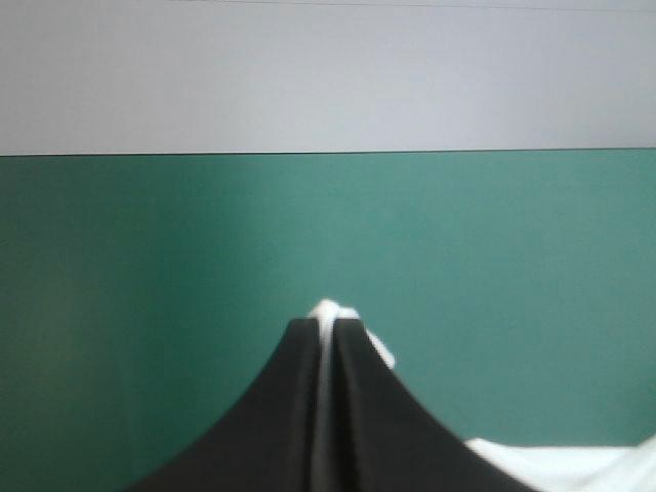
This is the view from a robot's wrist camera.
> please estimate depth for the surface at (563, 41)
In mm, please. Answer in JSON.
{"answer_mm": 583}
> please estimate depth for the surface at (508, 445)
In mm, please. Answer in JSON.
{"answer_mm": 342}
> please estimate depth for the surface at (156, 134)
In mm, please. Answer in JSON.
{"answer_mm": 502}
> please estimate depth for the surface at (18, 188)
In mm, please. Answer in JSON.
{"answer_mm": 438}
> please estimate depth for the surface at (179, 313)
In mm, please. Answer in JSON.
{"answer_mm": 380}
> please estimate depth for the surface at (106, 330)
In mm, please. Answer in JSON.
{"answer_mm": 366}
